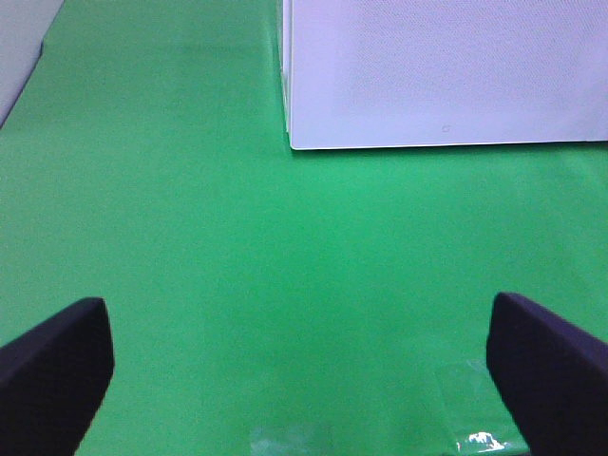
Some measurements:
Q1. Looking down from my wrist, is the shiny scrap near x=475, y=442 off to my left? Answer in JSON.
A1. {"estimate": false}

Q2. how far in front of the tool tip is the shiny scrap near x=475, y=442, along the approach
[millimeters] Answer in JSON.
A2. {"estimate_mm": 158}

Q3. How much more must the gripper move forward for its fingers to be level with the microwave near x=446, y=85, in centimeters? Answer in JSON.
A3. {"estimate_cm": 39.6}

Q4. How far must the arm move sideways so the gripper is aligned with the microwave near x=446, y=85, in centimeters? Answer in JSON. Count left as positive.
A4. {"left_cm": -15.5}

